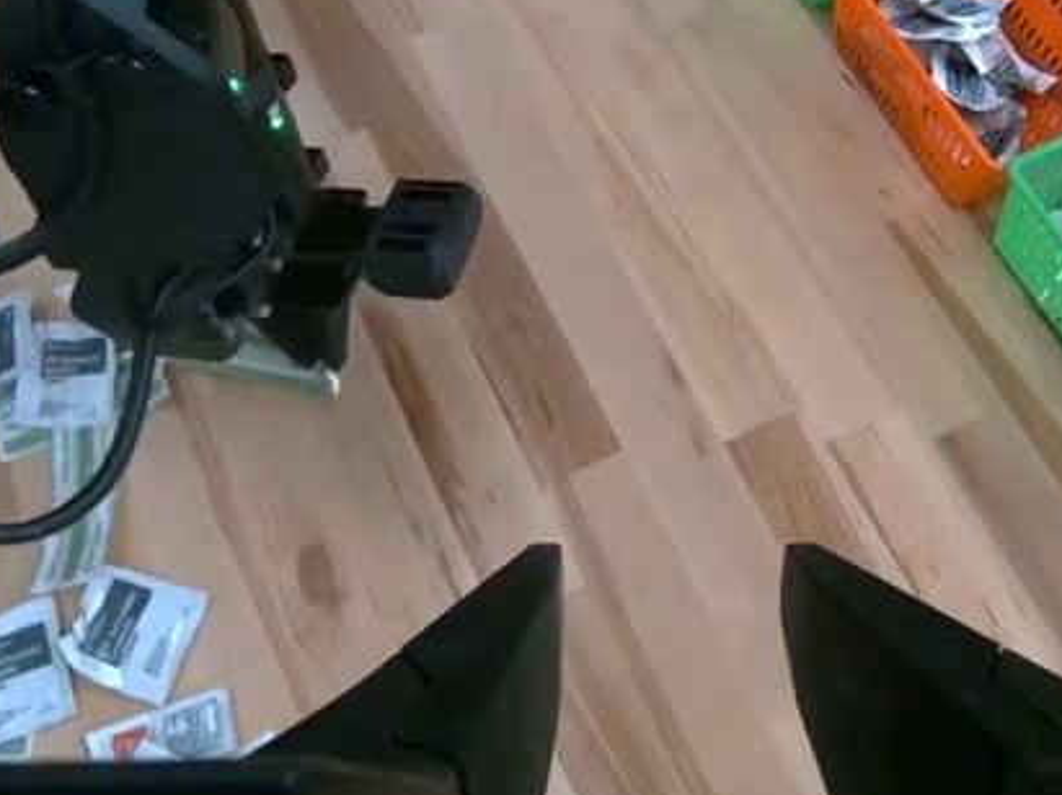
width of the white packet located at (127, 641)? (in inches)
2
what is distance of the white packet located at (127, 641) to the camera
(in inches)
15
